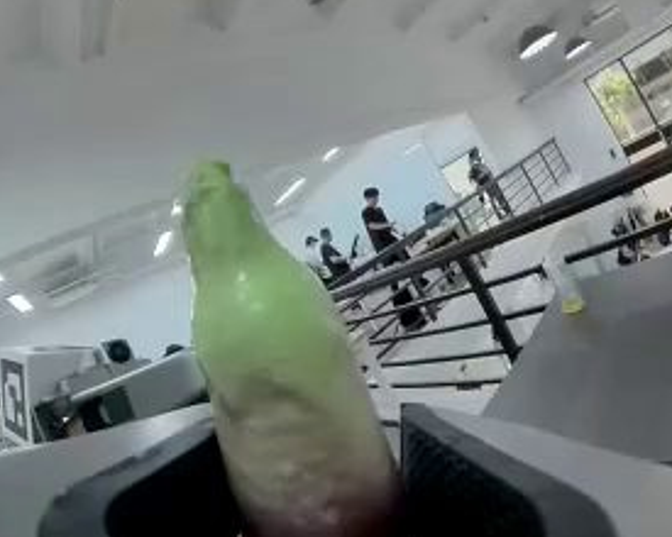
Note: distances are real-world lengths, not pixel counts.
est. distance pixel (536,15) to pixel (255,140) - 6.00 m
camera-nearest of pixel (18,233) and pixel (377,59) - pixel (18,233)
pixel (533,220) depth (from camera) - 1.34 m
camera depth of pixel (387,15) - 4.23 m
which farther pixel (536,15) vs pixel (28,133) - pixel (536,15)
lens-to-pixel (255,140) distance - 3.02 m
